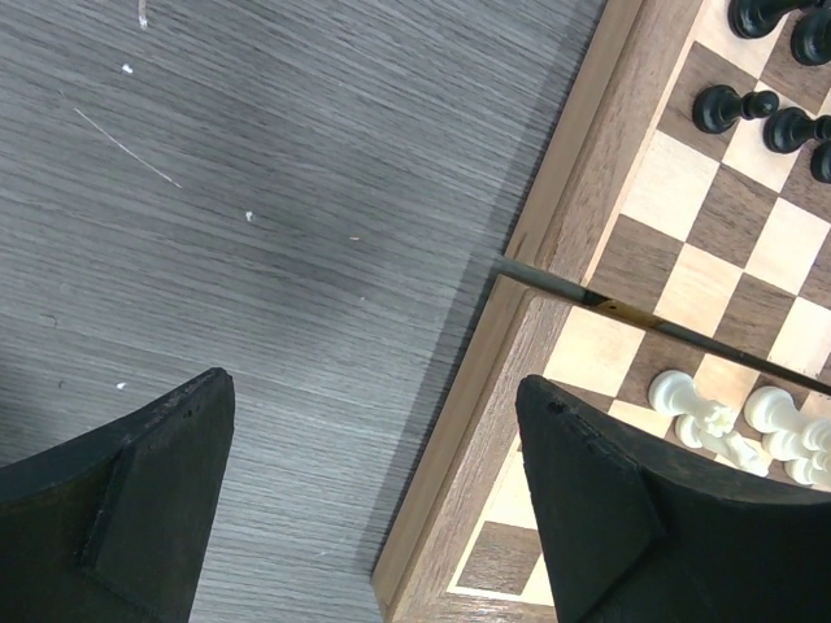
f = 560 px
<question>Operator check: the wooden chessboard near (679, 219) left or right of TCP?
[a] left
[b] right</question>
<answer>b</answer>
